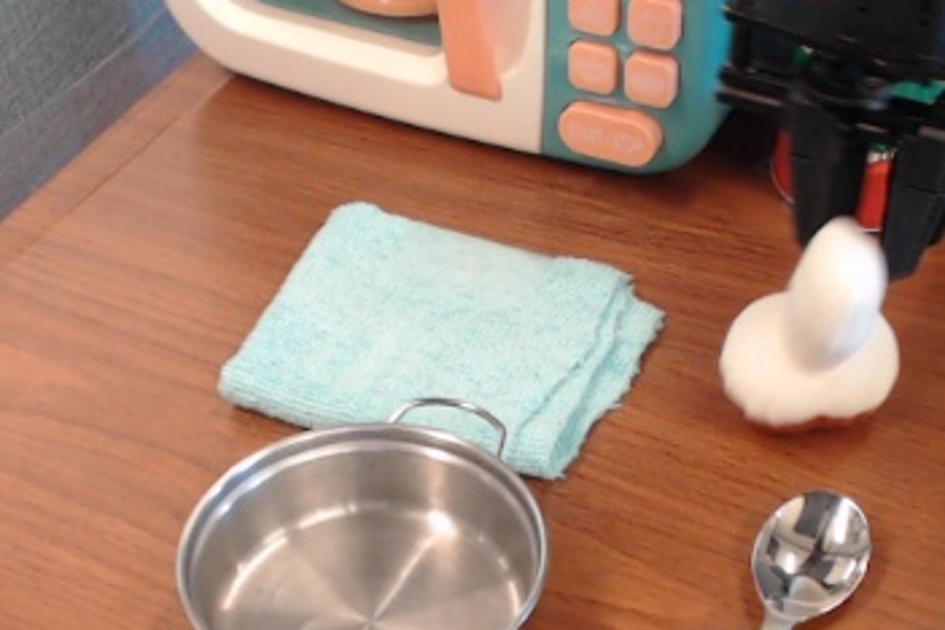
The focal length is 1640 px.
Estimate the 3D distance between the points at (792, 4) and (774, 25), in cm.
1.2
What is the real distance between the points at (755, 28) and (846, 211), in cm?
6.2
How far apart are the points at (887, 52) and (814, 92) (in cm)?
2.4
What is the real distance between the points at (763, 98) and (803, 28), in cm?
2.7
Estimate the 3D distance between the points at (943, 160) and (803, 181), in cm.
4.3
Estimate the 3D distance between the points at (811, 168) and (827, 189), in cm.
0.9
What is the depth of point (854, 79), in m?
0.45
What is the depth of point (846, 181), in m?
0.47
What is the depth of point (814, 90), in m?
0.44
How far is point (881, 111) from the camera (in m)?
0.44
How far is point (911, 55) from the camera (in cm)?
42.1
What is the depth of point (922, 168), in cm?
43.5
